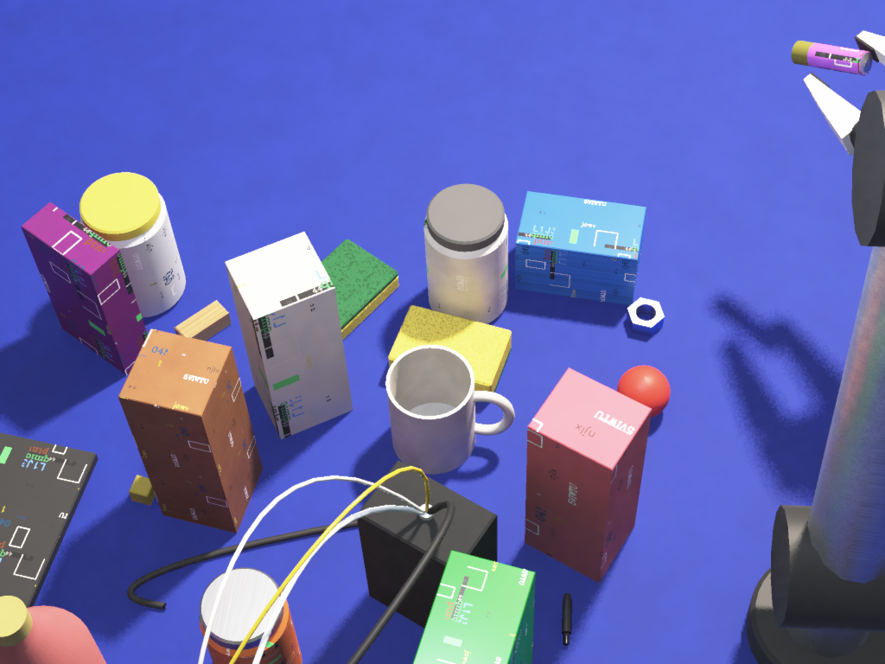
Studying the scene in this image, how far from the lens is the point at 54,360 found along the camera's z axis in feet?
5.029

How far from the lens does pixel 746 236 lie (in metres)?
1.595

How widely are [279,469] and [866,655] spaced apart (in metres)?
0.551

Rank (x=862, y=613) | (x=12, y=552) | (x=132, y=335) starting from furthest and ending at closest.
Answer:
(x=132, y=335)
(x=12, y=552)
(x=862, y=613)

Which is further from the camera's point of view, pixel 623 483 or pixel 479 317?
pixel 479 317

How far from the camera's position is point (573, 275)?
1.526 meters

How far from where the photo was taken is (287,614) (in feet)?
4.099

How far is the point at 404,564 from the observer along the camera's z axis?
1.269 m

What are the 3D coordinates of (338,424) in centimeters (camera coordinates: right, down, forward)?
(-10.0, 8.8, 148.0)

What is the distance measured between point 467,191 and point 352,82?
0.337 meters

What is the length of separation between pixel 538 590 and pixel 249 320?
1.148 feet

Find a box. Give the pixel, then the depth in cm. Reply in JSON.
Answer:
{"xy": [193, 429], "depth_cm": 127.1}

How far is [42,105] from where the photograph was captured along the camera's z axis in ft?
5.685

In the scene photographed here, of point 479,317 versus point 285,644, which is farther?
point 479,317

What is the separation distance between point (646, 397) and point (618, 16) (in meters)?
0.550

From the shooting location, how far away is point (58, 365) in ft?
5.019

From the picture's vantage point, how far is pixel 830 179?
1635 millimetres

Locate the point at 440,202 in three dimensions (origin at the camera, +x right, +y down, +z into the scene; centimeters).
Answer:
(-0.2, -12.2, 145.5)
